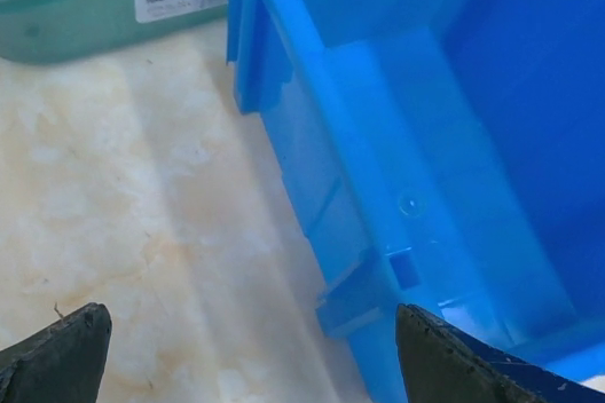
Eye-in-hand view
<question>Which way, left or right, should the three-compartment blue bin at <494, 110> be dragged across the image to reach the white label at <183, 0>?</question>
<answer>left</answer>
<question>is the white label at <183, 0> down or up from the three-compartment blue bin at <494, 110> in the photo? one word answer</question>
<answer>up</answer>
